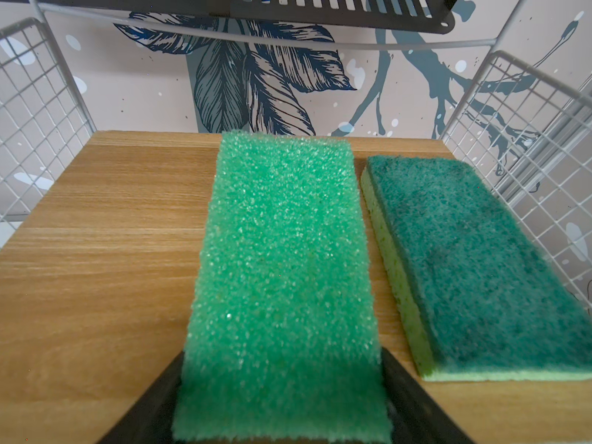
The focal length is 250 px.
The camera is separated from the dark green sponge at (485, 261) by 119 millimetres.
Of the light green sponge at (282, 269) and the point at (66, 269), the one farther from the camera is the point at (66, 269).
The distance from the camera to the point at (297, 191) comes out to 113 millimetres.
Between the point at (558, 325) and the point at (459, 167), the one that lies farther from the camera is the point at (459, 167).
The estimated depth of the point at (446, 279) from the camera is 112 millimetres.
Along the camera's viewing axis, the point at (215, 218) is 102 millimetres out.
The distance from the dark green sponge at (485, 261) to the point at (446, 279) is 24 millimetres.
